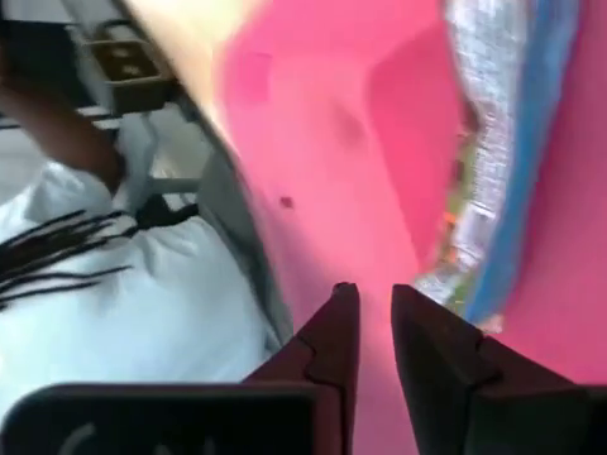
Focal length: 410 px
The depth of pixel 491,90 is 13 cm.
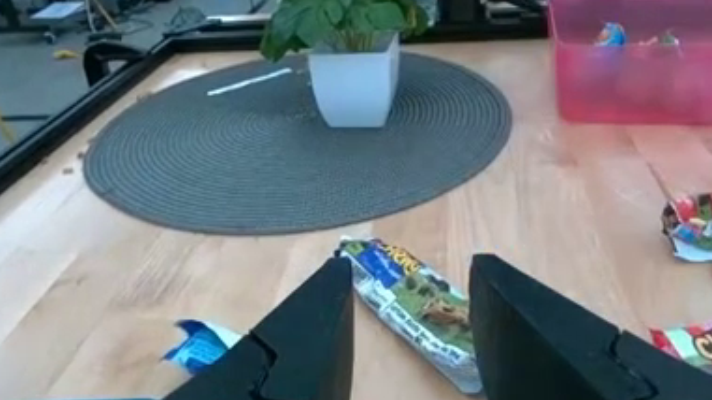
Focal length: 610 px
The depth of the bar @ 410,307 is 31 cm.
